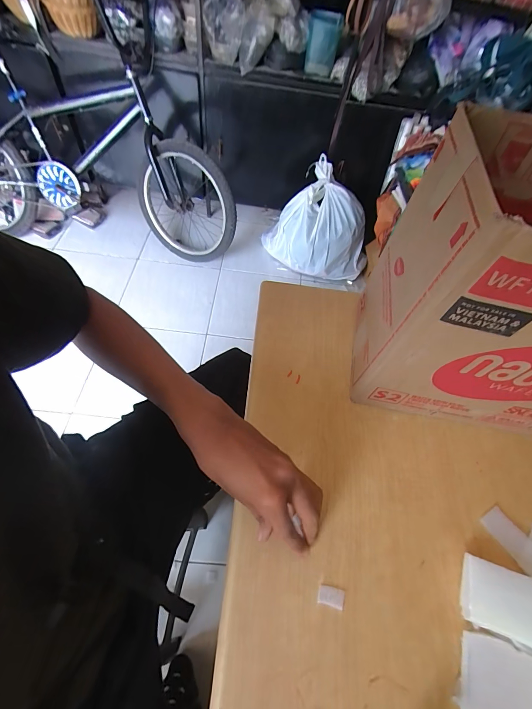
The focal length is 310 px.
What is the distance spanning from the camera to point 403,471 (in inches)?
14.06

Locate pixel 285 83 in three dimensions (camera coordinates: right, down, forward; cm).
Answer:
(7.4, -104.2, 120.0)

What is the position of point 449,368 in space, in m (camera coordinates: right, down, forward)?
(0.175, 0.013, 0.297)

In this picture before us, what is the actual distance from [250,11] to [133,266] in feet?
3.455

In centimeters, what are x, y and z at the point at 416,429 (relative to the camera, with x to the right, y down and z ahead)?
(18.4, 9.1, 38.2)

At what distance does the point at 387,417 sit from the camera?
38.5cm

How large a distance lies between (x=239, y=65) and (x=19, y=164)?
3.140 ft

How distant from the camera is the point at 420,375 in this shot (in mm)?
317

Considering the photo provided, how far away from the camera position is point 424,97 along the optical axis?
1221 millimetres

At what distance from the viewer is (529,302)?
0.704 feet

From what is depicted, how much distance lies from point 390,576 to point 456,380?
200 millimetres

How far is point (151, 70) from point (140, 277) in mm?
788

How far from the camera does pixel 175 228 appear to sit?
1.481 metres

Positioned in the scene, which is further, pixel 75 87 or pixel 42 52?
pixel 75 87

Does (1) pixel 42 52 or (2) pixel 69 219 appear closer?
(1) pixel 42 52

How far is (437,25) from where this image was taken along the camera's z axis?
1008 millimetres

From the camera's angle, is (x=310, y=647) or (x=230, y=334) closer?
(x=310, y=647)

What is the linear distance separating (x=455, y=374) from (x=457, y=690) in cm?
26.3

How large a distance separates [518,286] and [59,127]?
69.49 inches

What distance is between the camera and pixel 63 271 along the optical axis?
0.325 meters

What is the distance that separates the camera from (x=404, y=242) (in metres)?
0.316

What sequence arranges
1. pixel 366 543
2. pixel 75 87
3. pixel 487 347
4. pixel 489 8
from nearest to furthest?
pixel 487 347 → pixel 366 543 → pixel 489 8 → pixel 75 87

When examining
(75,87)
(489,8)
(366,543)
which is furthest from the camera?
(75,87)
